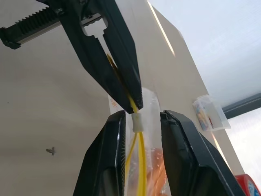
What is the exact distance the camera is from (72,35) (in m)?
0.096

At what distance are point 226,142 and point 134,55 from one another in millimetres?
555

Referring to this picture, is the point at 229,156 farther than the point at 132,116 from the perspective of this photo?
Yes

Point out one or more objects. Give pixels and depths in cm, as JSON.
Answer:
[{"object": "small white slider", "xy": [137, 122], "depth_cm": 10.6}]

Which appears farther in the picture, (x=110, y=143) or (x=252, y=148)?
(x=252, y=148)

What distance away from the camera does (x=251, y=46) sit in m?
0.777

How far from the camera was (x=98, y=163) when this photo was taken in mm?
61

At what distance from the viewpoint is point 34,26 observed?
0.357 feet

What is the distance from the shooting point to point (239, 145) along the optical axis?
0.737m

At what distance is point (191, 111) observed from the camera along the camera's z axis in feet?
1.451

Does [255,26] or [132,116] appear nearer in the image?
[132,116]

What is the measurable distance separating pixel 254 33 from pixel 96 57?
97.0 centimetres

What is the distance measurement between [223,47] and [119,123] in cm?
96.6

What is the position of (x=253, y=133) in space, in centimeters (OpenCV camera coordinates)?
(56.6, 15.9, 71.8)

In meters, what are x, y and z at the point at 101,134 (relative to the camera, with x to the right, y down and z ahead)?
(-0.012, 0.016, 0.073)

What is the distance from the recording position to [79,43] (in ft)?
0.312

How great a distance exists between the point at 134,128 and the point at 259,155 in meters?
0.817

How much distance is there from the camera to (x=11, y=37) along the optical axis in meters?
0.113
